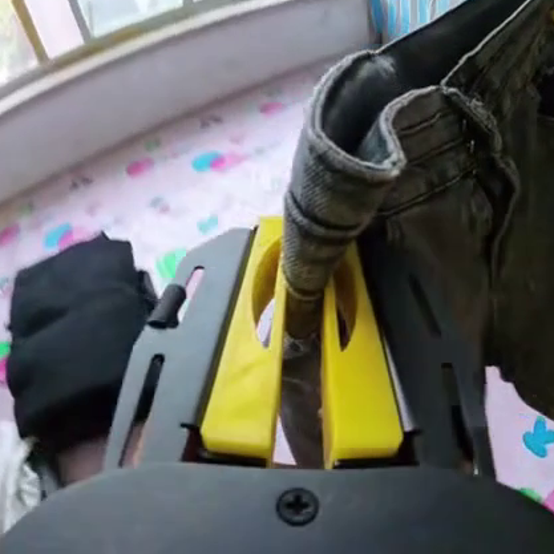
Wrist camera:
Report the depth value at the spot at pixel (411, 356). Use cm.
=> 7.8 centimeters
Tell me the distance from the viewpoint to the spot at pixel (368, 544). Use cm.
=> 4.7 centimeters
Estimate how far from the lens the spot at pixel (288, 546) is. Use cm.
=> 4.8 centimeters
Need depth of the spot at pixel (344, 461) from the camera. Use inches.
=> 2.6 inches
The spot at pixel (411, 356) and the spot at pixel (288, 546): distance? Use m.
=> 0.047 meters
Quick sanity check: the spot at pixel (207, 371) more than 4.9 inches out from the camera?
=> no
